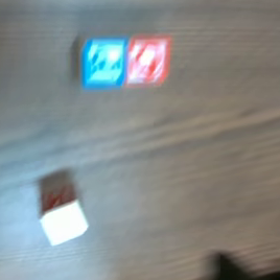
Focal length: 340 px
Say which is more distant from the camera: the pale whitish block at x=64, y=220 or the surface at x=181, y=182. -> the surface at x=181, y=182
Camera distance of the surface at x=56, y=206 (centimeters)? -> 27 cm
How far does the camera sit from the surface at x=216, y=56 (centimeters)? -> 29 cm
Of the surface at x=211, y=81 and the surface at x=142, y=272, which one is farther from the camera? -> the surface at x=142, y=272
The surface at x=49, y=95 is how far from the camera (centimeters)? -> 25 cm
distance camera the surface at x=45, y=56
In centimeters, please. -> 24 cm
